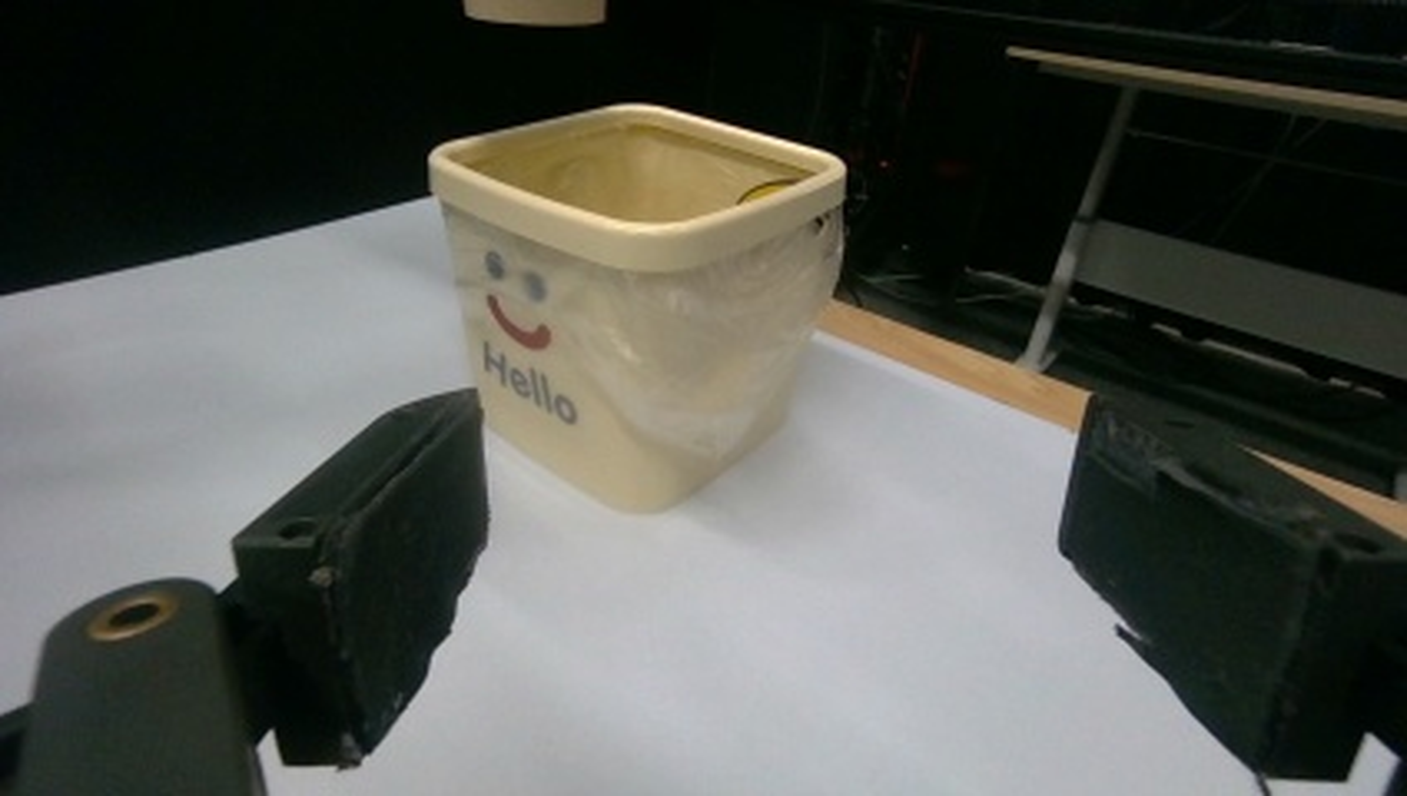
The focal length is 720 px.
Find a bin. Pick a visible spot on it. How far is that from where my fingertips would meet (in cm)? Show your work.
Where the fingertips would meet: at (759, 439), depth ≈ 11.2 cm
Bin: at (642, 300), depth ≈ 28.4 cm
Forward = object depth − fingertip depth = 28.4 − 11.2 = 17.2 cm
Right of the fingertips ≈ -3.2 cm
Down from the fingertips ≈ -4.5 cm
Total distance = √(forward² + right² + down²) = √(17.2² + (-3.2)² + (-4.5)²) = 18.1 cm
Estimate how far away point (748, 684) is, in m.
0.28
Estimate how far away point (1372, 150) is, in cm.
150.2
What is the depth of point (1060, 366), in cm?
191.8
